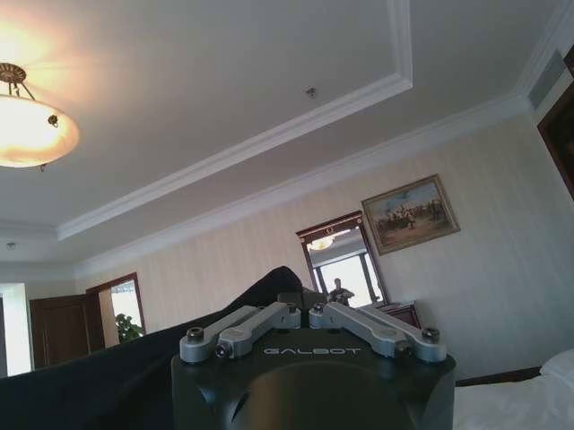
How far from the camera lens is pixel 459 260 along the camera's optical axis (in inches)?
130.54

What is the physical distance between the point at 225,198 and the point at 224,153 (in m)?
0.890

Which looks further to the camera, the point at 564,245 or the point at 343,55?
the point at 564,245

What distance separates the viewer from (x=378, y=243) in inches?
141.82

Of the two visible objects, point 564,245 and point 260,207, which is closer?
point 564,245

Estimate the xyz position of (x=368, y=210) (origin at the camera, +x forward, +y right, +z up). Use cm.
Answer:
(368.5, 89.7, 7.5)

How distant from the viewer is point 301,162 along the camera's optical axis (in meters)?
3.591

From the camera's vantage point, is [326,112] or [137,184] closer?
[326,112]

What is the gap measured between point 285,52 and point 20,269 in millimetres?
4193

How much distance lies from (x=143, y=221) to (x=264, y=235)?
1.387 metres

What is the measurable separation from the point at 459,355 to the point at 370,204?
5.371ft

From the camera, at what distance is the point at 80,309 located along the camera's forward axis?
4653 mm

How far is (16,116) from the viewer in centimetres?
152.0

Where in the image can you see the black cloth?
(107, 381)

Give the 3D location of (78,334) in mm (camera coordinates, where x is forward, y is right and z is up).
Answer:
(4518, -2650, -1528)

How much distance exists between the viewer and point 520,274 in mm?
3119

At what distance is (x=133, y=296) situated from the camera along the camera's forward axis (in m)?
4.790

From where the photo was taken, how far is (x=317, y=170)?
3.899 m
